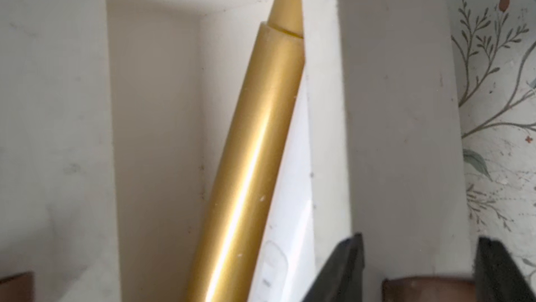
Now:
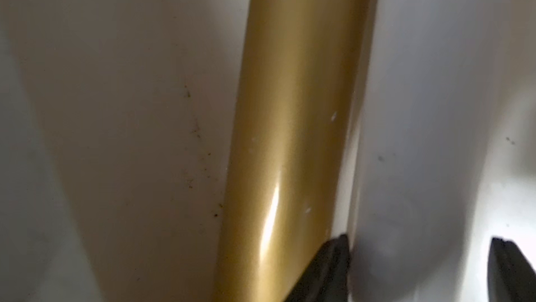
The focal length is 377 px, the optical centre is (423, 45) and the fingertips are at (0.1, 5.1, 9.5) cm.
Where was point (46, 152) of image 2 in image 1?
[116, 192]
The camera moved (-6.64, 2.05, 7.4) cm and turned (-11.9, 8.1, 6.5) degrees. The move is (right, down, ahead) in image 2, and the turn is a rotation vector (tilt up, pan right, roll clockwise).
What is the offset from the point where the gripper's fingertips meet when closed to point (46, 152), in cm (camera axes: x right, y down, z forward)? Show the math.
Match in image 1: (116, 192)
Lens distortion: small, but non-square pixels can throw off triangulation
Depth ≈ 7.7 cm
Right of the camera ≈ -7.8 cm
Down from the camera ≈ 2.0 cm
Offset = (right, down, depth) - fingertips = (-7.8, 2.0, 7.7) - (0.1, 5.1, 9.5) = (-7.9, -3.1, -1.8) cm
Between the fingers? no
